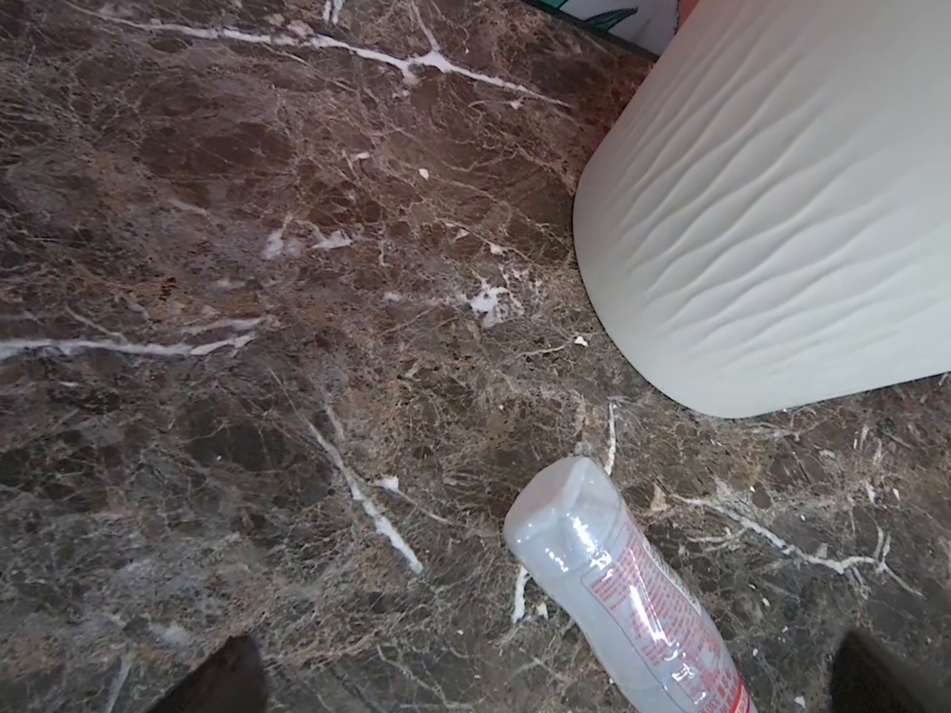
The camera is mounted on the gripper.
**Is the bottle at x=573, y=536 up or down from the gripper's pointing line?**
Go down.

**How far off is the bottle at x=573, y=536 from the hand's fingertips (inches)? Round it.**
Around 6 in to the bottle at x=573, y=536.

